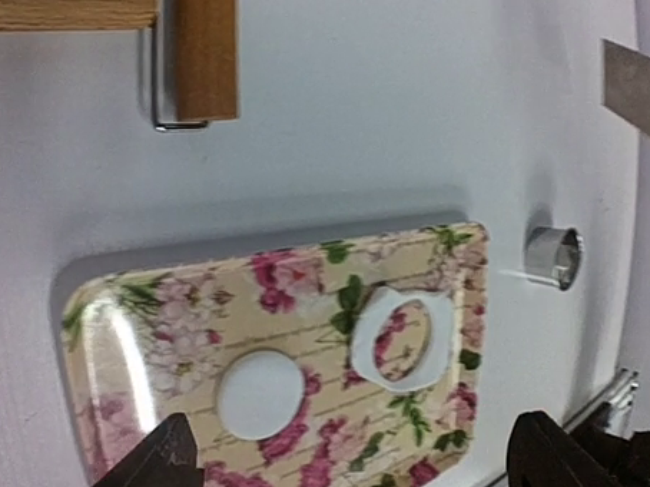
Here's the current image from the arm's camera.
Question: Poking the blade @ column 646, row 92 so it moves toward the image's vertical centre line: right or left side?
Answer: Right.

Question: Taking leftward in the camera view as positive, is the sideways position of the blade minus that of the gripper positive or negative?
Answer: Negative.

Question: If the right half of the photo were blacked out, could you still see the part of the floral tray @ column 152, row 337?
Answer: Yes.

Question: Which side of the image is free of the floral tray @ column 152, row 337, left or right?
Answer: Right.

